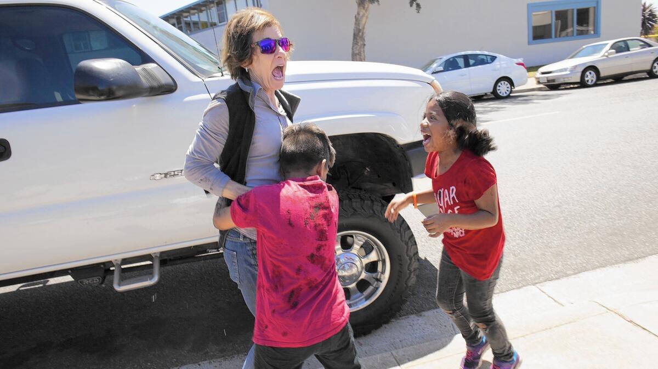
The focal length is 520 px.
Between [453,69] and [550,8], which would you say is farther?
[550,8]

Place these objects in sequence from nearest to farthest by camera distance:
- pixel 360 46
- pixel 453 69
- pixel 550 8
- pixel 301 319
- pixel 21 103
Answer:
pixel 301 319 → pixel 21 103 → pixel 453 69 → pixel 360 46 → pixel 550 8

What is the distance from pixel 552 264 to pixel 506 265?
36 cm

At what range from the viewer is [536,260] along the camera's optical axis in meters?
4.27

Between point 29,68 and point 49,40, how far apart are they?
0.64 ft

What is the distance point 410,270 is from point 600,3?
2690cm

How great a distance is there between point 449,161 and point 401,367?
3.99ft

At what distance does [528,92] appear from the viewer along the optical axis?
55.0ft

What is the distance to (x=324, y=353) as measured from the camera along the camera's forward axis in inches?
80.7

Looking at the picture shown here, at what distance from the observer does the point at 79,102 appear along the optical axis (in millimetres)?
2846

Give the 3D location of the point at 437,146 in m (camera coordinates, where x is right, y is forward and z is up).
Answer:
(0.50, 2.39, 0.18)

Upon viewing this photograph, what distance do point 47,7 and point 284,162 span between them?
6.23 ft

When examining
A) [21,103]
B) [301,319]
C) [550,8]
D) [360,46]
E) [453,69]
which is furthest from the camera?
[550,8]

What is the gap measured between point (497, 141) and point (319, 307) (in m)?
7.47

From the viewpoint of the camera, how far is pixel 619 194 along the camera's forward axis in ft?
18.6

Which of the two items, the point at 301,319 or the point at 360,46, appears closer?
the point at 301,319

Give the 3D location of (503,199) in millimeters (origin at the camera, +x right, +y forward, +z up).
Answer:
(1961, 5855, -172)

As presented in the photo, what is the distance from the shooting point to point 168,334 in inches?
143

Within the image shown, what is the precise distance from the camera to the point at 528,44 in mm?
24750

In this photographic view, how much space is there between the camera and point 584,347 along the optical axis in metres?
2.88

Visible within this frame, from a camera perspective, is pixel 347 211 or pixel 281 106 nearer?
pixel 281 106

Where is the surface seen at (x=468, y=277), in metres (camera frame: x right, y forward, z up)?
(0.68, 2.54, -0.45)

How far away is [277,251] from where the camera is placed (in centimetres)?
190
